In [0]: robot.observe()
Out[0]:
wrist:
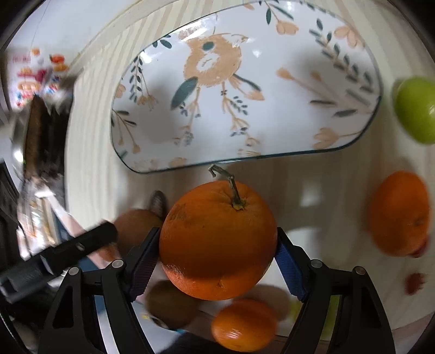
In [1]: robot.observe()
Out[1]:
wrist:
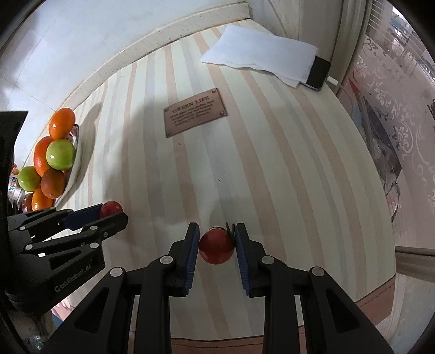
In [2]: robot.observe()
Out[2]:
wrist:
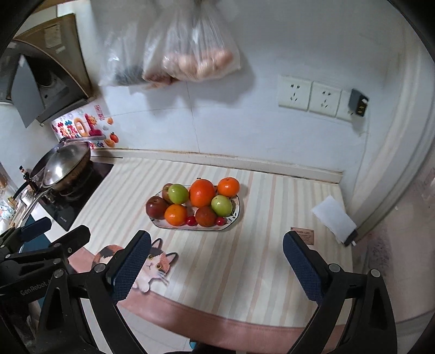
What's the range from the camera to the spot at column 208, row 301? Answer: Approx. 325 millimetres
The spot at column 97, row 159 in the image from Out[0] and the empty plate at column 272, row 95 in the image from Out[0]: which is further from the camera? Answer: The spot at column 97, row 159 in the image from Out[0]
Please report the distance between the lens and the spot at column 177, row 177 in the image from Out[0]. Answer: Approx. 156 millimetres
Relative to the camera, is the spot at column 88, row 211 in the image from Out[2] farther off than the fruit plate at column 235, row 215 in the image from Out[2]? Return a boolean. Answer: True
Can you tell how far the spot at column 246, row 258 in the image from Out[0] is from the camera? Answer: Approx. 75 millimetres
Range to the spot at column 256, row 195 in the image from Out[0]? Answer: Approx. 93 millimetres
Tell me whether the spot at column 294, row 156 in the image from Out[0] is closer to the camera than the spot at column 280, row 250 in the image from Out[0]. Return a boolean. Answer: False
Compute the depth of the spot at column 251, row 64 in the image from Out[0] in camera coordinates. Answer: Approx. 108 millimetres
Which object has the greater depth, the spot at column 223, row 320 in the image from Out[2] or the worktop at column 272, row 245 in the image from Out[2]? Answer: The worktop at column 272, row 245 in the image from Out[2]
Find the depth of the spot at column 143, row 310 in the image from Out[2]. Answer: Approx. 306 millimetres
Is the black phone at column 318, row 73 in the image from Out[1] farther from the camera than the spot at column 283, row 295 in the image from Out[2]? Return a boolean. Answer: False
